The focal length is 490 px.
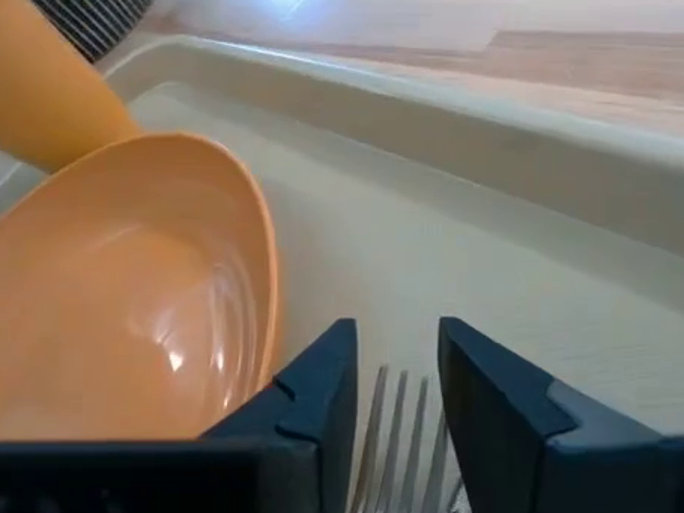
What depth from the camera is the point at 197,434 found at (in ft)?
0.564

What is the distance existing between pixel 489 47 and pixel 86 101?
0.216 meters

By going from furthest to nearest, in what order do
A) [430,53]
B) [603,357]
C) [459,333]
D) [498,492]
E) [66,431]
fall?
[430,53]
[66,431]
[603,357]
[459,333]
[498,492]

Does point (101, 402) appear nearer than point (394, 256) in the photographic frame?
No

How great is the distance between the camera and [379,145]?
212mm

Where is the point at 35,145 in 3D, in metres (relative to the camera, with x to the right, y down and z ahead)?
(-0.168, -0.061, 0.270)

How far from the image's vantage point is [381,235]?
182mm

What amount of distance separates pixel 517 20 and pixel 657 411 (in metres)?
0.173

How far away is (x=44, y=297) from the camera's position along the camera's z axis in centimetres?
25.6

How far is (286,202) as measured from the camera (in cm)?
21.9

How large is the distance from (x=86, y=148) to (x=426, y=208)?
20.9 centimetres

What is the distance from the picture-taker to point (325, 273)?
0.188 metres

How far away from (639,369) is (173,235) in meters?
0.196

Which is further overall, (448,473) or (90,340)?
(90,340)

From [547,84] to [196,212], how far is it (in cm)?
15.8

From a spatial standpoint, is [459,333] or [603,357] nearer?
[459,333]

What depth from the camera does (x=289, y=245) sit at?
0.205 metres

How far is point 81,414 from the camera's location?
0.204 metres

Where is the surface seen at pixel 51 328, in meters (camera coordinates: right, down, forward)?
(-0.143, 0.035, 0.243)

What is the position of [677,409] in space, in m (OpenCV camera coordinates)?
(0.079, 0.036, 0.112)

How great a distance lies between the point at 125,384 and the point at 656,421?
0.186 m

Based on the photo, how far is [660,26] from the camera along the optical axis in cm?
17.4

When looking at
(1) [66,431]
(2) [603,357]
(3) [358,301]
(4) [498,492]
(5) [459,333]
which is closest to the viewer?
(4) [498,492]
